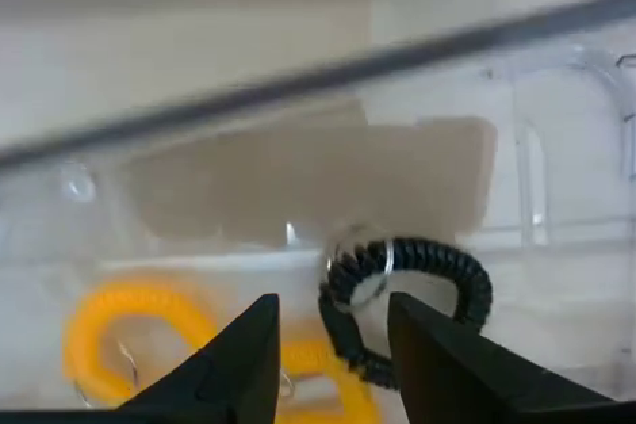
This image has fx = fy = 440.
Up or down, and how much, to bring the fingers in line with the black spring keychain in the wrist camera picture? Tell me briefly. Target offset 0.4 cm up.
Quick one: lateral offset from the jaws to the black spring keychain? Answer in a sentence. It comes to 2.8 cm to the right.
